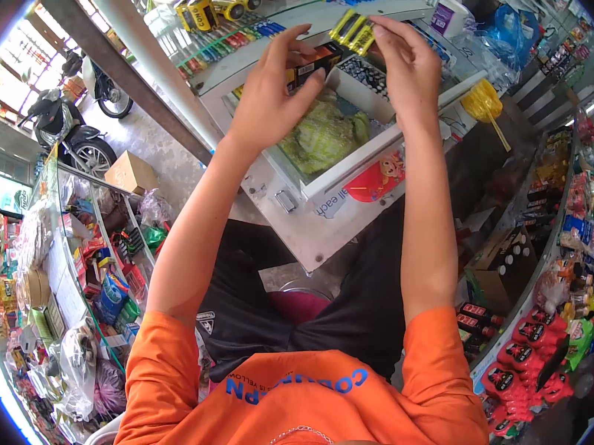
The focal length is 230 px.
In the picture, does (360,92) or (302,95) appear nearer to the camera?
(302,95)

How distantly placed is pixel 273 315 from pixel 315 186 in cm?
35.5

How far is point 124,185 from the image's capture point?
114.1 cm

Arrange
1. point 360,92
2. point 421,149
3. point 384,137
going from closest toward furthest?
point 421,149 → point 384,137 → point 360,92

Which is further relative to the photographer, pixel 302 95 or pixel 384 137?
pixel 384 137

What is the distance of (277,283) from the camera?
1.292 m

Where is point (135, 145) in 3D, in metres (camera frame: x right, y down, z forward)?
(-1.369, -0.645, 1.499)

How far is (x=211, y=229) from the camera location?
0.247 metres

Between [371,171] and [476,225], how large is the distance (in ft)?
3.192

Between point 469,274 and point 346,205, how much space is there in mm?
750

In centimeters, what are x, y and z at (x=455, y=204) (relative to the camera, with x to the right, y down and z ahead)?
(97.0, -11.4, 115.7)

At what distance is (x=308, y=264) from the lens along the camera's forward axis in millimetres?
382

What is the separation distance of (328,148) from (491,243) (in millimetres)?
888

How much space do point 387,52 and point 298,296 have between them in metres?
0.529

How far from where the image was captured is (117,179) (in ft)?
3.816

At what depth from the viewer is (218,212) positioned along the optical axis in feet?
0.822

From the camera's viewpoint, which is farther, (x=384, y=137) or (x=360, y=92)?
(x=360, y=92)

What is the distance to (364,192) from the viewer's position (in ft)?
1.303

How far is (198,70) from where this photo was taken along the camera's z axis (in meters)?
0.237

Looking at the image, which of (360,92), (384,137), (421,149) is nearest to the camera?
(421,149)

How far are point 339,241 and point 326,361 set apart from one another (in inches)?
7.94

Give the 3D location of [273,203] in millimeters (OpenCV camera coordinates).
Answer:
(-42, -34, 402)

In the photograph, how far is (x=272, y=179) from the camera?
0.415 meters
